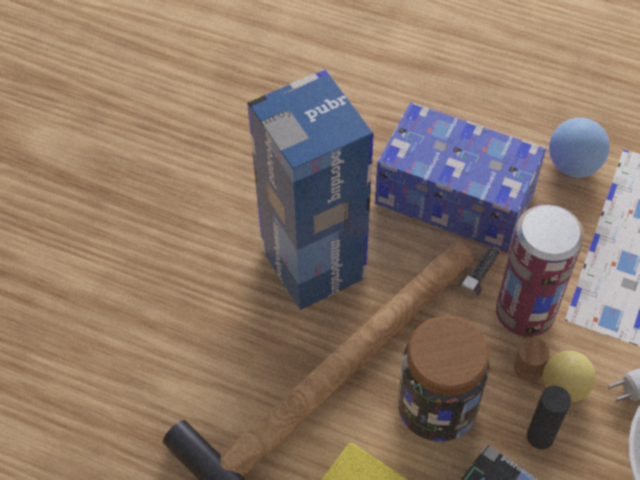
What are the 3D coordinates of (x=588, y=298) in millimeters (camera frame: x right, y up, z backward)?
(242, -53, -943)

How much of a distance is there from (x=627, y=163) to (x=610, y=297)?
157 millimetres

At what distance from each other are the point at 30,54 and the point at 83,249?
263mm

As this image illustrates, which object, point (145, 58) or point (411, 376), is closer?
point (411, 376)

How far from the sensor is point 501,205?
920mm

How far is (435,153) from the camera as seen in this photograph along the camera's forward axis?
3.125ft

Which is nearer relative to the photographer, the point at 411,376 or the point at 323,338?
the point at 411,376

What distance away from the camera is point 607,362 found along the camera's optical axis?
0.908 metres

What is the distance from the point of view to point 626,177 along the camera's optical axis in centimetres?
101.8

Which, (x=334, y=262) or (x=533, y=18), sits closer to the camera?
(x=334, y=262)

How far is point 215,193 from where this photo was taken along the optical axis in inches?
39.84

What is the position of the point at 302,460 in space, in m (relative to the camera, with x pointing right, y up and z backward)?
(-0.014, -0.182, -0.861)

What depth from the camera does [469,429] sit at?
0.875m

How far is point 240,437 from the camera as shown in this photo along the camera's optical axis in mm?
853

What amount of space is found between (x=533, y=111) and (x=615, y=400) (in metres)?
0.327

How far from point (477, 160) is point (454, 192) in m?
0.040

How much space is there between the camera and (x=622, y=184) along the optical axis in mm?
1013
